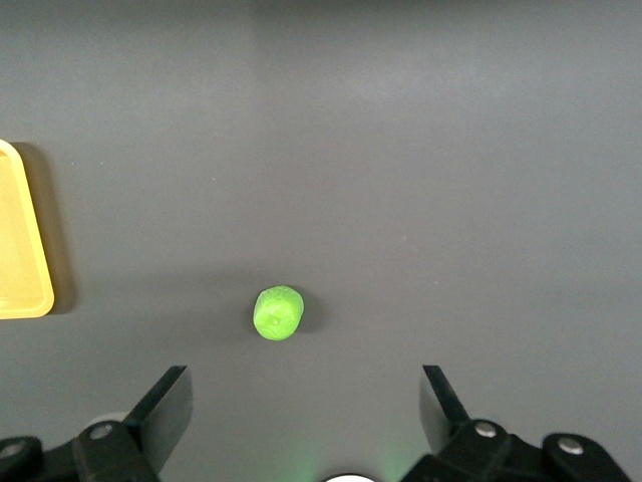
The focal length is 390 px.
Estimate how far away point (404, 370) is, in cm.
63.7
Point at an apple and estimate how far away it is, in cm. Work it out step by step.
Position in the image: (278, 312)
Edge pixels: (268, 340), (287, 285)
Size in pixels = sqrt((287 - 268)**2 + (340 - 285)**2) = 58 px
Actual size ~ 8.3 cm
Distance = focal length * actual size / size in pixels = 390 * 8.3 / 58 = 55.8 cm
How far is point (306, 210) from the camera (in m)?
0.575
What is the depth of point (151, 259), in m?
0.596
